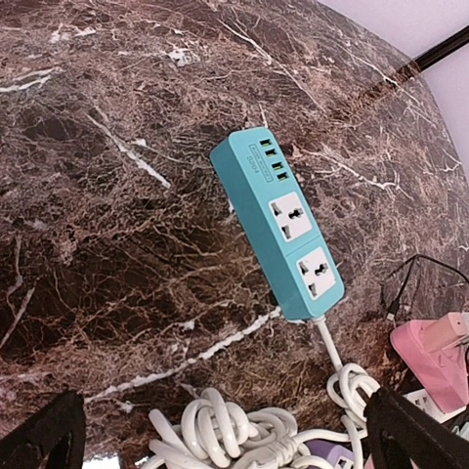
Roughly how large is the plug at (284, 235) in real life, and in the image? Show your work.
Real span ≈ 15.8 cm
Endpoints: (235, 132), (322, 315)
Span in the image = √((322 − 235)² + (315 − 132)²) = 203 px
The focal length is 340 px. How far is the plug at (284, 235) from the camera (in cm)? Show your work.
Distance = focal length × real span ÷ span in the image = 340 × 15.8 ÷ 203 = 26.5 cm
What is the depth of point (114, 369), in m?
0.193
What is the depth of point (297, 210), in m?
0.265
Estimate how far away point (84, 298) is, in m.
0.196
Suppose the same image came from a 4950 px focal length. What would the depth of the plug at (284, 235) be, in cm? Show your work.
Distance = focal length × real span ÷ span in the image = 4950 × 15.8 ÷ 203 = 385.3 cm
